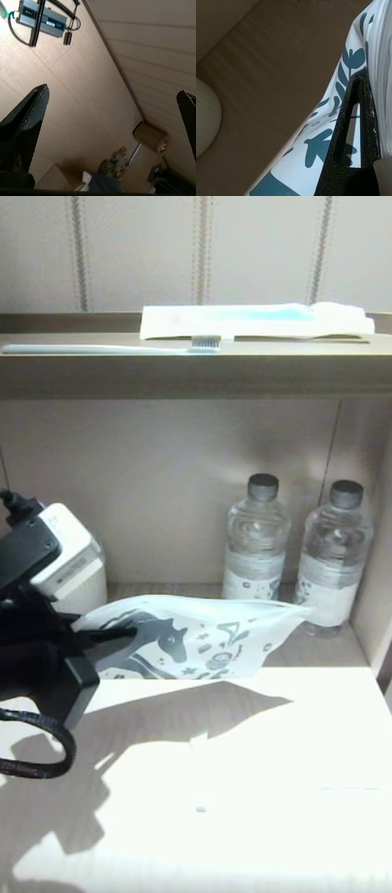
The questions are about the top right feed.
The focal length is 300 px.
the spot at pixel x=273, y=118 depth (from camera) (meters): 0.292
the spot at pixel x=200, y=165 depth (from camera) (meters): 0.297
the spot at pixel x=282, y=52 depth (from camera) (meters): 0.322
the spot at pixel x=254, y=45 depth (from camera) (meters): 0.338
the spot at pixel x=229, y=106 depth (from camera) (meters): 0.315
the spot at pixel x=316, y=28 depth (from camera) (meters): 0.319
